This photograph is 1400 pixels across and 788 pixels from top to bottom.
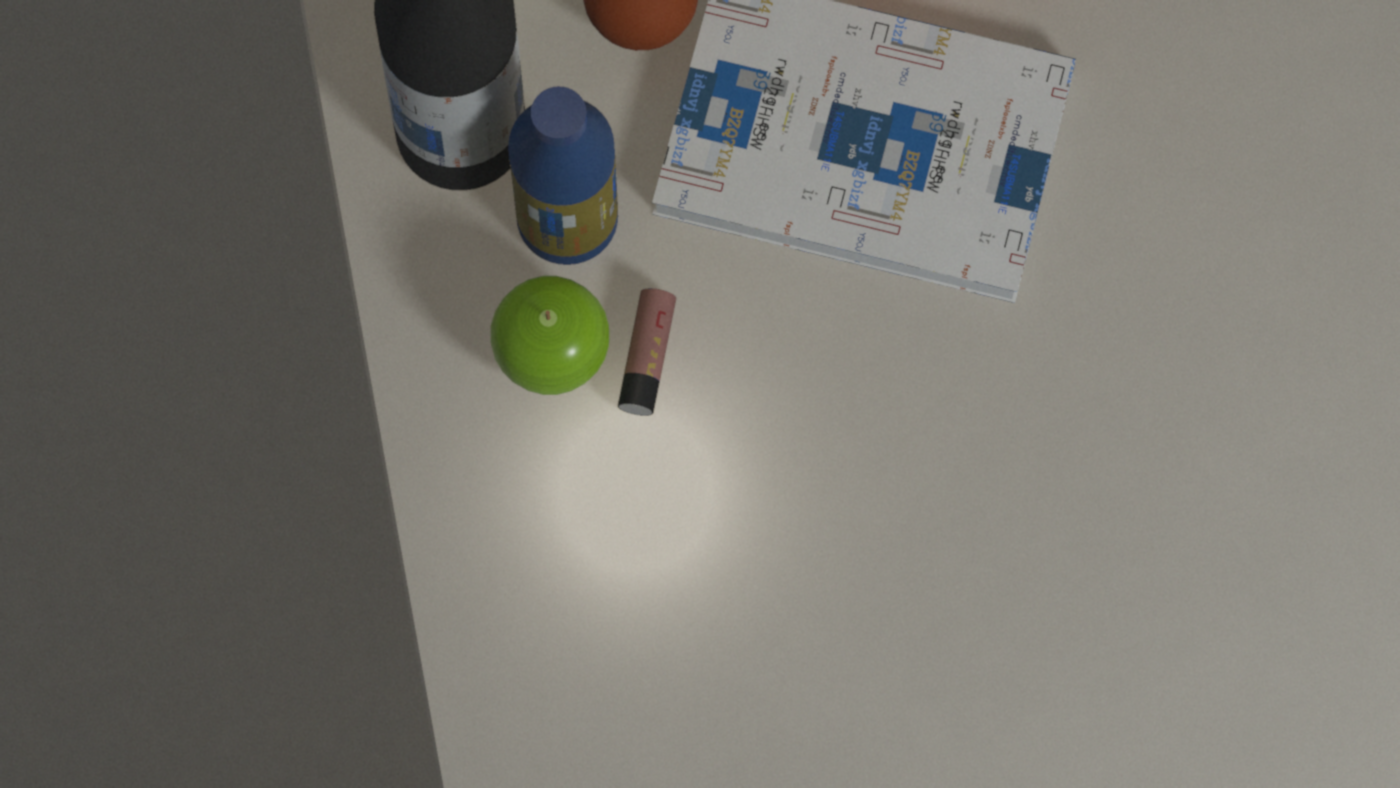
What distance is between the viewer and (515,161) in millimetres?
2638

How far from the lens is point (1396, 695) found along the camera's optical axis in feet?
8.772

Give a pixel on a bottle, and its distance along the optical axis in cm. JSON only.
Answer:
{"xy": [564, 177], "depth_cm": 262.7}

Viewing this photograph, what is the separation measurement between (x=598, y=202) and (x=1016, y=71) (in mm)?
267

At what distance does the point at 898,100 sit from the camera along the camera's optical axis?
2.757 metres

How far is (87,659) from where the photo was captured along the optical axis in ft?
11.580

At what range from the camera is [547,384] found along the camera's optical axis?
2.686 meters

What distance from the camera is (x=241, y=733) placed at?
3.513 meters

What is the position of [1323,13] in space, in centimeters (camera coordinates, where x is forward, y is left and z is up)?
(279.5, -36.2, 22.1)

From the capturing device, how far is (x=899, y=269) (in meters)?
2.743

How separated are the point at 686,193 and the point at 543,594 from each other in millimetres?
245

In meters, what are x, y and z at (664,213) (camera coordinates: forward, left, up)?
(2.756, 0.020, 0.103)

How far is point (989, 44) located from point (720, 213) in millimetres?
186

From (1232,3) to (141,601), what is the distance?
43.50 inches

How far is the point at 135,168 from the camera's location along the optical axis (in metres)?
3.644
